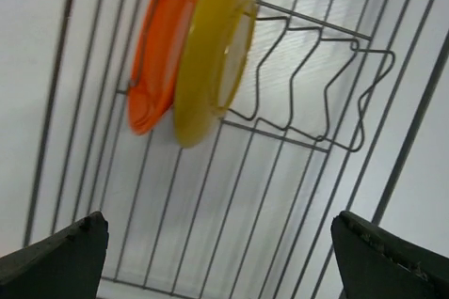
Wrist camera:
Pushing the yellow plate @ (221, 29) to the rack @ (216, 257) moves it, in depth from the camera, farther
Along the image's vertical axis, the yellow plate @ (221, 29) is displaced from the rack @ (216, 257) in this direction: up.
